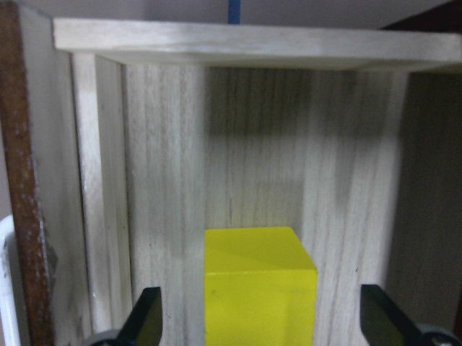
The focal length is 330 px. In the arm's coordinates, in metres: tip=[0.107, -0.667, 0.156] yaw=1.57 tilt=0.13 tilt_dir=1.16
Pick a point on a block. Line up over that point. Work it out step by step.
Block: pixel (260, 280)
Going straight down, the gripper lands at: (258, 294)
Gap right in the image: about 0.000 m
Gap up in the image: about 0.012 m
Image right, in the arm's axes = (cos(yaw), sin(yaw)) = (cos(1.57), sin(1.57)) = (0.001, 1.000)
Image up, in the arm's axes = (-sin(yaw), cos(yaw)) = (-1.000, 0.001)
Move = gap right * image right + gap up * image up = 0.000 * (0.001, 1.000) + 0.012 * (-1.000, 0.001) = (-0.012, 0.000) m
Goal = tip + move = (0.107, -0.667) + (-0.012, 0.000) = (0.095, -0.667) m
Length of the move = sqrt((-0.012)^2 + 0.000^2) = 0.012 m
Lined up to begin with (within 0.02 m)? 0.012 < 0.02, so yes
